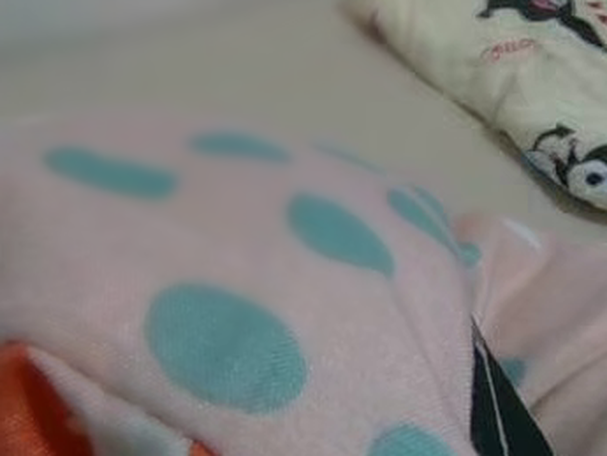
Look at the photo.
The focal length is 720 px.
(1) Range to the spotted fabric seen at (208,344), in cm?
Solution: 6.4 centimeters
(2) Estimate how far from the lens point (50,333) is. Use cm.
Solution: 6.4 centimeters
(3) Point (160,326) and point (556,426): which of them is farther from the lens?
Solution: point (556,426)
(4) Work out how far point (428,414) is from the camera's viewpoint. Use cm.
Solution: 6.6 centimeters
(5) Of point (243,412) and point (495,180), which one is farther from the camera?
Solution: point (495,180)
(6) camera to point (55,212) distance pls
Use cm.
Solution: 7.3 centimeters
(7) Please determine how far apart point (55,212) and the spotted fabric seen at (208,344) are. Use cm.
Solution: 2.2 centimeters
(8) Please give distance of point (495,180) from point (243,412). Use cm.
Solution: 79.6 centimeters
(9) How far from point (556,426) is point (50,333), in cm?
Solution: 6.7 centimeters
